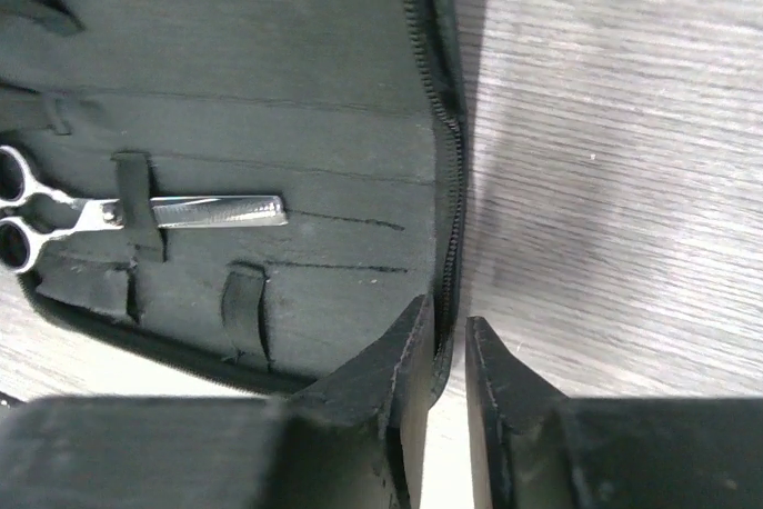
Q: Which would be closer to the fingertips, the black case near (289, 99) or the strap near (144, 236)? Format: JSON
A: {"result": "black case"}
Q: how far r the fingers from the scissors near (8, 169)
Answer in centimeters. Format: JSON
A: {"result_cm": 19.7}
